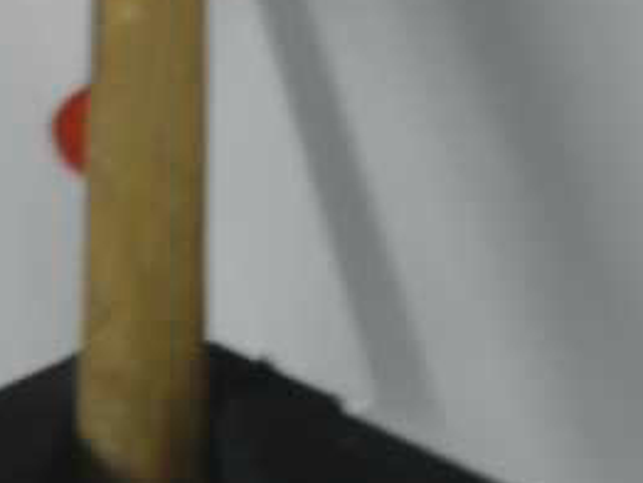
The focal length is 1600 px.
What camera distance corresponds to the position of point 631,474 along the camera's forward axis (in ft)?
0.87

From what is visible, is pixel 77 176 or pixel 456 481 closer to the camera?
pixel 456 481

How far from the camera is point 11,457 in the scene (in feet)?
0.34

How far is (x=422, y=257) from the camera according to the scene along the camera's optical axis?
269mm

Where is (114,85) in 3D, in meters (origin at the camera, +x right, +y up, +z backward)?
(-0.017, 0.013, -0.132)

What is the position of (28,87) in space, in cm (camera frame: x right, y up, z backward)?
(-4.6, 2.4, -24.9)

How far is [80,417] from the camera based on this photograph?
0.409ft

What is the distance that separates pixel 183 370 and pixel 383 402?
0.14m

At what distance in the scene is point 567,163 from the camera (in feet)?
0.92

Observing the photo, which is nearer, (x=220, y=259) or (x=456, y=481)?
(x=456, y=481)

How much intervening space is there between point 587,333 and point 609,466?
22 millimetres

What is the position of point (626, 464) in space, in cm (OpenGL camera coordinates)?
(4.9, -3.6, -26.5)

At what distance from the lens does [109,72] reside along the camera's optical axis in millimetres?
133

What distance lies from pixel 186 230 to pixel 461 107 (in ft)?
0.51

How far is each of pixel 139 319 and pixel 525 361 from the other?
0.493 ft

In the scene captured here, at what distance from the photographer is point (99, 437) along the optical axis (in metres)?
0.12

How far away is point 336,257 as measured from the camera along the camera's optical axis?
25.4 cm

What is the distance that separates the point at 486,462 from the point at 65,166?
0.08m

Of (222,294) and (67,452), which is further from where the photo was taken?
(222,294)

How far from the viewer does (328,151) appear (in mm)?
271

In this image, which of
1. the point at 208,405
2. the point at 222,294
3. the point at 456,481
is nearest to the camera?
the point at 456,481

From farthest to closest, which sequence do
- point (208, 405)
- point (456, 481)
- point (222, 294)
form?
point (222, 294)
point (208, 405)
point (456, 481)
